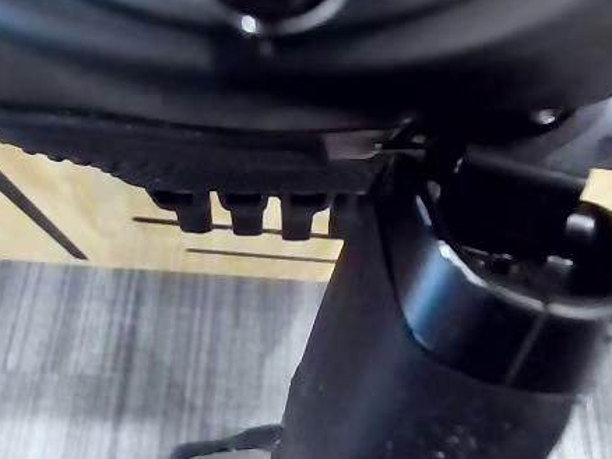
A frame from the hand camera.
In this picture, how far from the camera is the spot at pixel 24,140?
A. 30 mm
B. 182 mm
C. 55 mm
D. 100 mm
C. 55 mm
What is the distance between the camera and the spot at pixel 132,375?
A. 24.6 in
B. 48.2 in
A. 24.6 in
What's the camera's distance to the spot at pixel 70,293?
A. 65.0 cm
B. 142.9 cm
A. 65.0 cm
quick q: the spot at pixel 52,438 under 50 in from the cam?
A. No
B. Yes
B. Yes
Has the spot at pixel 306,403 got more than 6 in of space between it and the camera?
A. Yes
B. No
B. No
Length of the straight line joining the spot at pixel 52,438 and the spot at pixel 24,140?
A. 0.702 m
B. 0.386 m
A. 0.702 m
